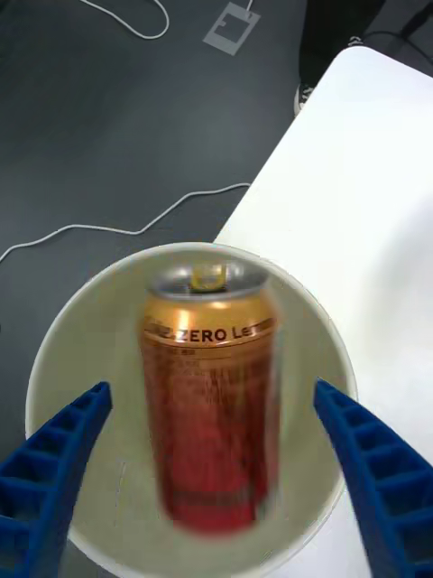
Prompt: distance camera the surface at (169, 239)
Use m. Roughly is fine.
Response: around 1.31 m

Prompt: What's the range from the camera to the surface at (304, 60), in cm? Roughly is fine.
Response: around 142 cm

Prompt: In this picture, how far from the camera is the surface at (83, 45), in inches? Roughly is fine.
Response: around 59 in

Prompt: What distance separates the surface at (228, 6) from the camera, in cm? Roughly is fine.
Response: around 155 cm

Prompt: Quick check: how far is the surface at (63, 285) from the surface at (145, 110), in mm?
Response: around 780 mm

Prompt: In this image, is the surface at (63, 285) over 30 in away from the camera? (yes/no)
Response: yes

